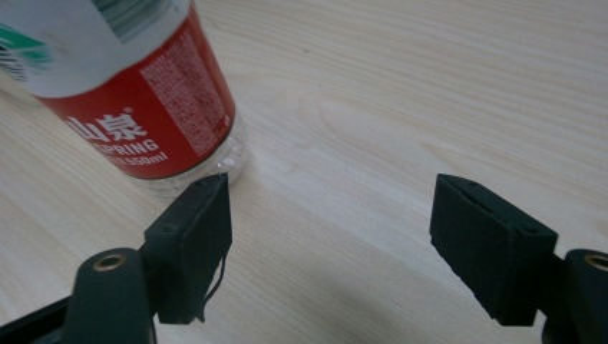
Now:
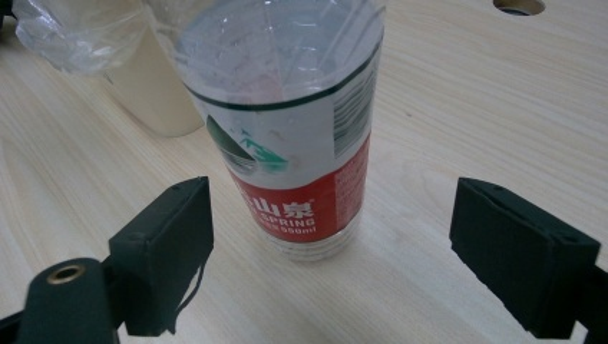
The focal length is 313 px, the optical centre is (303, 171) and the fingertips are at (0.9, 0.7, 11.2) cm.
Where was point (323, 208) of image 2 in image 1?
[155, 123]
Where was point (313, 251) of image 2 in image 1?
[182, 189]
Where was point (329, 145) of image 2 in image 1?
[94, 17]
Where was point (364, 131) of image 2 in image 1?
[169, 13]
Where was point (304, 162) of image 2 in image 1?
[74, 46]
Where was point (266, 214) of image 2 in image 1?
[96, 142]
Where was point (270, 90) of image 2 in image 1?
out of view
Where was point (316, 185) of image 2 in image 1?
[119, 86]
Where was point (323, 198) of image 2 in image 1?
[145, 107]
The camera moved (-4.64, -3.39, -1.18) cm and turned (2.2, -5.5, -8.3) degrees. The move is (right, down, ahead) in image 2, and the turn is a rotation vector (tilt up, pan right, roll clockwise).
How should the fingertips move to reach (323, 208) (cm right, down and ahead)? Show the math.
Same point in image 1: (155, 123)
Lens distortion: small
With the camera's turn undone = (155, 123) rotated by (-2.2, 5.5, 8.3) degrees = (198, 119)
Shift in x = 198 - 323 = -125 px
Pixels from centre = 198 - 303 = -105 px
Depth = (focal length × move right - pixels from centre × move ahead) / shift = (313 × (-4.64) - (-105) × (-1.18)) / (-125) = (-1452.32 - 123.9) / (-125) = -1576.22 / (-125) = 12.6 cm
Right of the camera = (x - centre x) × depth / focal length = (323 - 303) × 12.6 / 313 = 0.8 cm
Down from the camera = (y - centre y) × depth / focal length = (208 - 171) × 12.6 / 313 = 1.5 cm
Offset = (right, down, depth) - fingertips = (0.8, 1.5, 12.6) - (0.9, 0.7, 11.2) = (-0.1, 0.8, 1.4) cm
Between the fingers? maybe
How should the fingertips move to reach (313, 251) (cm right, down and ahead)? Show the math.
Same point in image 1: (182, 189)
Lens distortion: small
With the camera's turn undone = (182, 189) rotated by (-2.2, 5.5, 8.3) degrees = (213, 185)
Shift in x = 213 - 313 = -100 px
Pixels from centre = 213 - 303 = -90 px
Depth = (focal length × move right - pixels from centre × move ahead) / shift = (313 × (-4.64) - (-90) × (-1.18)) / (-100) = (-1452.32 - 106.2) / (-100) = -1558.52 / (-100) = 15.6 cm
Right of the camera = (x - centre x) × depth / focal length = (313 - 303) × 15.6 / 313 = 0.5 cm
Down from the camera = (y - centre y) × depth / focal length = (251 - 171) × 15.6 / 313 = 4.0 cm
Offset = (right, down, depth) - fingertips = (0.5, 4.0, 15.6) - (0.9, 0.7, 11.2) = (-0.4, 3.3, 4.4) cm
Between the fingers? no
